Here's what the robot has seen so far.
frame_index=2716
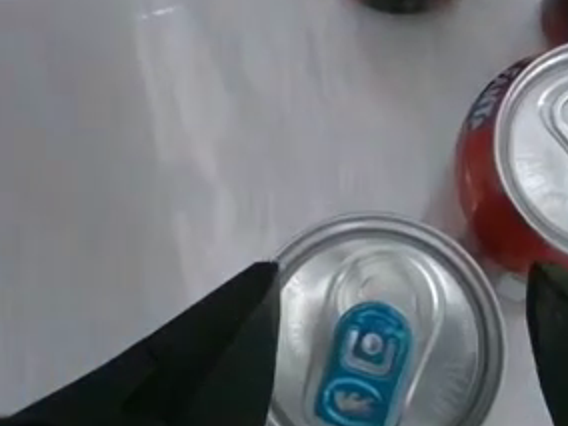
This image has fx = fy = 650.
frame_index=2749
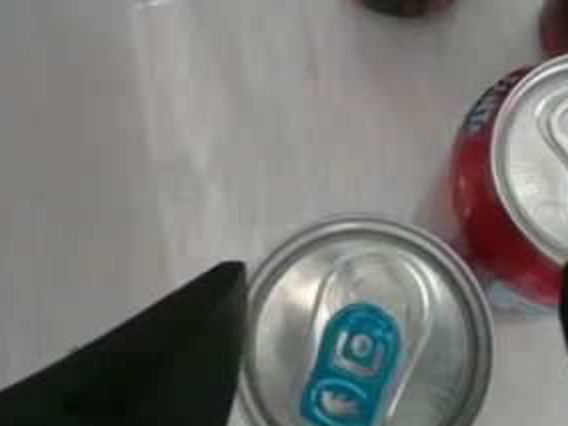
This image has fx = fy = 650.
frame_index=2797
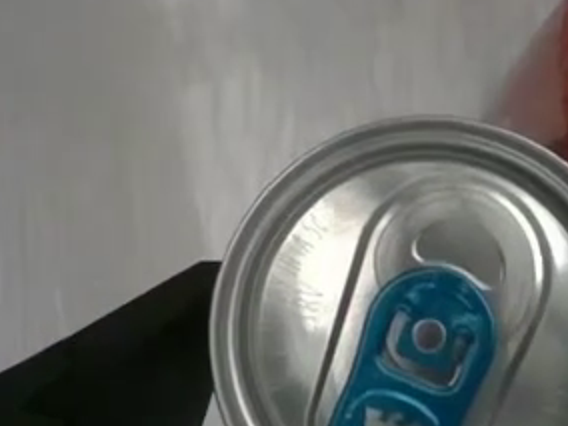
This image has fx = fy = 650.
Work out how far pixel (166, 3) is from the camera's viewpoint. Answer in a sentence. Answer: It's 22.4 centimetres away.
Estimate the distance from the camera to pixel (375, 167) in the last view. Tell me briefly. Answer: 7.7 centimetres.
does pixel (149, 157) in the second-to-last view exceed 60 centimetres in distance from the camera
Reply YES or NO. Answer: NO
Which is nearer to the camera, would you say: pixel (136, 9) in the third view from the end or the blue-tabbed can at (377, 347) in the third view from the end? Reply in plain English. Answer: The blue-tabbed can at (377, 347) in the third view from the end, I think.
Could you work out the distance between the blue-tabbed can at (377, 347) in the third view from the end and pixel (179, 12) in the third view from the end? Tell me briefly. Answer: Just about 21.7 centimetres.
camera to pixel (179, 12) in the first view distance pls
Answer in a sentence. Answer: The camera is 29.6 centimetres from pixel (179, 12) in the first view.
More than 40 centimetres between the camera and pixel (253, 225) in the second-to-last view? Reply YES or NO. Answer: NO
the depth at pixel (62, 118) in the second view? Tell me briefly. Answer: Around 28.6 centimetres.
